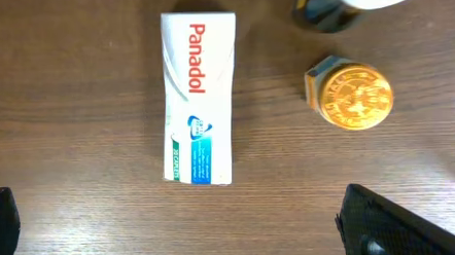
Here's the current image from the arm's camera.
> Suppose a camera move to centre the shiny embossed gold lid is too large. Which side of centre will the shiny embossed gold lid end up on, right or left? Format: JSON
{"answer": "left"}
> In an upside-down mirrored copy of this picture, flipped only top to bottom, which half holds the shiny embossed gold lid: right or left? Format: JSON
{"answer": "right"}
